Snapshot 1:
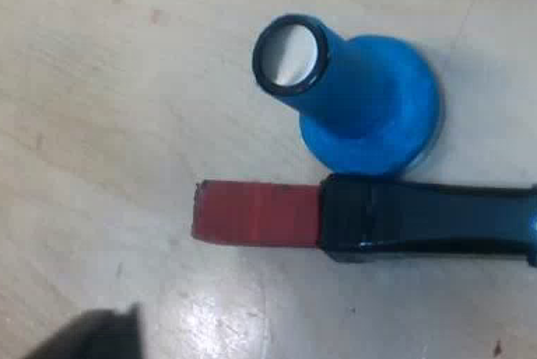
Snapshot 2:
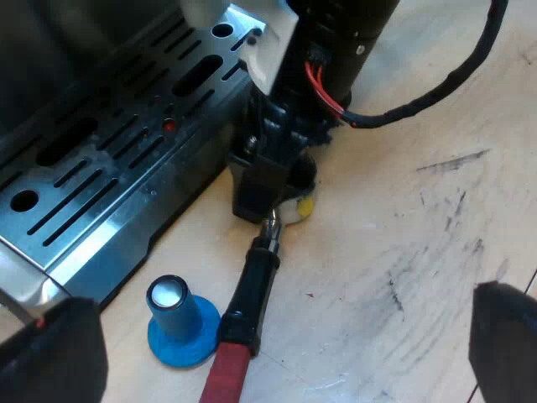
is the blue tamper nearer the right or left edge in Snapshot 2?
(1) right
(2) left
(2)

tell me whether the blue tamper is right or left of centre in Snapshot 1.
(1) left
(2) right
(2)

